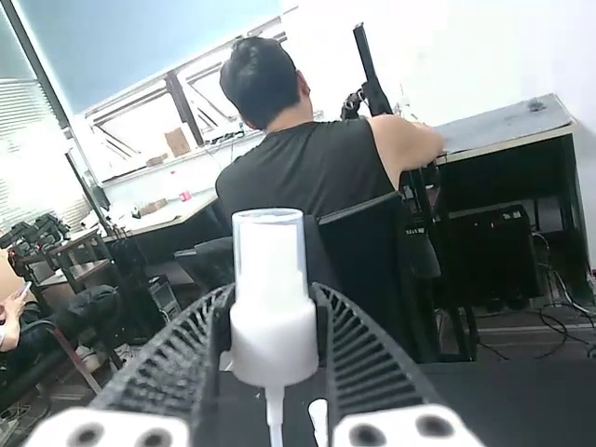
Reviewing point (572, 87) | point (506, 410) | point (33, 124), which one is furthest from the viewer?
point (33, 124)

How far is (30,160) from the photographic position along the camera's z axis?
2971mm

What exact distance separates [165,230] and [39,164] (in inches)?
53.94

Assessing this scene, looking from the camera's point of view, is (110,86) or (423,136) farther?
(110,86)

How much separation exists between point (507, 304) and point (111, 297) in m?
1.701

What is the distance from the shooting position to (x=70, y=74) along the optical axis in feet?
9.572

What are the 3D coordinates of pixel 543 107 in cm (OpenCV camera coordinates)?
(91.7, -40.5, 155.3)

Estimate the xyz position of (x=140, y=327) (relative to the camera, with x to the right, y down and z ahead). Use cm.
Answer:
(-78.0, 55.9, 217.2)

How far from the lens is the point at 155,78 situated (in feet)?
8.862

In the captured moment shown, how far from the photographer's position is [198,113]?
2710mm

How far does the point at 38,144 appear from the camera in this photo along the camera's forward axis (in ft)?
9.916

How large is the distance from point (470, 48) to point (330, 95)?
0.647m

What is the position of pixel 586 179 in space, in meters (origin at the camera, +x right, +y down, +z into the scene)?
(1.115, -0.148, 1.610)

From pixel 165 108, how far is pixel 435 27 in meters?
1.754

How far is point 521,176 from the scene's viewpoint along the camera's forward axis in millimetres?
1627

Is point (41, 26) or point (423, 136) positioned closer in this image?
point (423, 136)

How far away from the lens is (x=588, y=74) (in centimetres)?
146.4

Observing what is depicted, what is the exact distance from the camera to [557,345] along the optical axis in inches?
55.68

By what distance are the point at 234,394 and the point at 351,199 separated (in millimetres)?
390

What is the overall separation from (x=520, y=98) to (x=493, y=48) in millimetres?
223

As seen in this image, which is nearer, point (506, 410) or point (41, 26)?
point (506, 410)

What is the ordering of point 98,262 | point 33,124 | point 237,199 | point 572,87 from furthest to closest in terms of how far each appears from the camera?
point 33,124 → point 98,262 → point 572,87 → point 237,199

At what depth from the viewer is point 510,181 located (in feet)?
5.386
